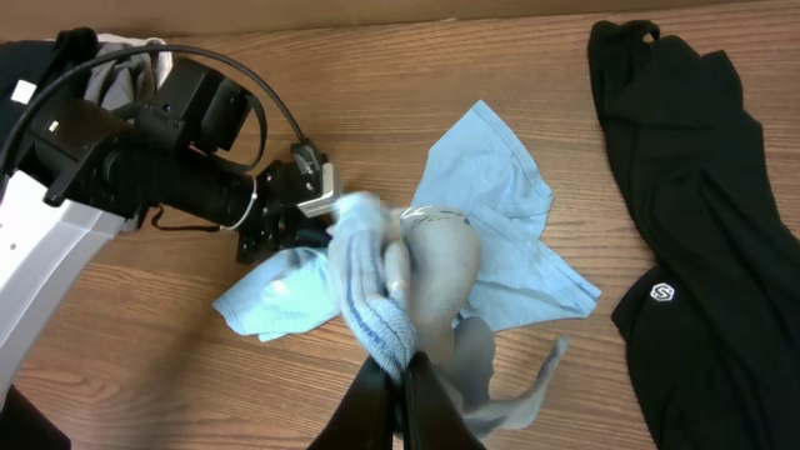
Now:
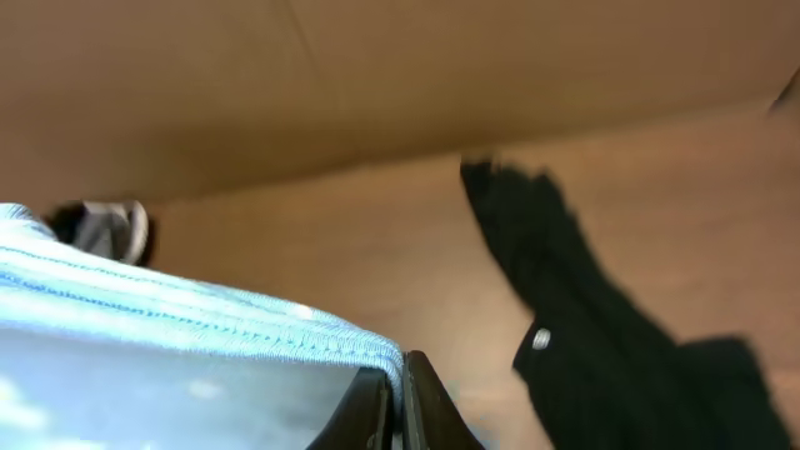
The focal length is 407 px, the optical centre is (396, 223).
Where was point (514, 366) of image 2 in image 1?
[612, 318]
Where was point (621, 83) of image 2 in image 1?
out of view
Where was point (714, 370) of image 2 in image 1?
out of view
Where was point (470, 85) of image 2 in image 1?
out of view
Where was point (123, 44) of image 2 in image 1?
out of view
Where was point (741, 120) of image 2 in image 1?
out of view
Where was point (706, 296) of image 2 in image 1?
out of view
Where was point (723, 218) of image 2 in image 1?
out of view
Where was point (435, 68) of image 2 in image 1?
out of view
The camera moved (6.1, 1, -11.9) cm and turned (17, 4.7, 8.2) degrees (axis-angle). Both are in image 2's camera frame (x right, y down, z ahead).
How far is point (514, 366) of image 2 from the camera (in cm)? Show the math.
In image 1: (612, 318)
Lens distortion: small
Without the rotation = (612, 318) rotated by (-17, -4.7, -8.2) degrees = (612, 418)
Parallax in x = 612 − 514 = 98 px
Pixels from centre = 612 − 396 = 216 px
Depth = (focal length × move right − pixels from centre × move ahead) ÷ parallax = (407 × 6.1 − 216 × (-11.9)) ÷ 98 = (2482.7 − (-2570.4)) ÷ 98 = 5053.1 ÷ 98 = 51.6 cm
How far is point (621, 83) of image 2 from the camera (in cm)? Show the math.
In image 1: out of view, so can't triangulate
Depth by eye ≈ 59.4 cm
